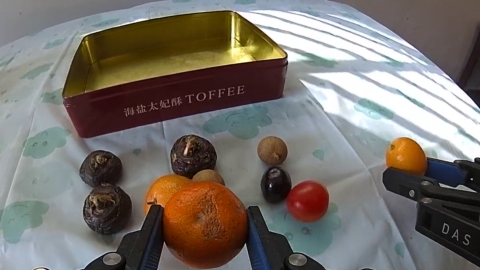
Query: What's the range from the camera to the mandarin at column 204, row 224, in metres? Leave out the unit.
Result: 0.100
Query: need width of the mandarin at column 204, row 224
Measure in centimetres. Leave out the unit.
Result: 3.7
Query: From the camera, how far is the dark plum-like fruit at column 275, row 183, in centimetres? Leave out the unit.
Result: 17.3
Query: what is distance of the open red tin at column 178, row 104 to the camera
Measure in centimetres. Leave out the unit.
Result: 24.0
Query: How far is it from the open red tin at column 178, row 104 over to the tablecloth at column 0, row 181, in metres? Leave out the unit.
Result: 0.212
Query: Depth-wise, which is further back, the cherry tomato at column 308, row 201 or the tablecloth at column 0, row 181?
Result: tablecloth
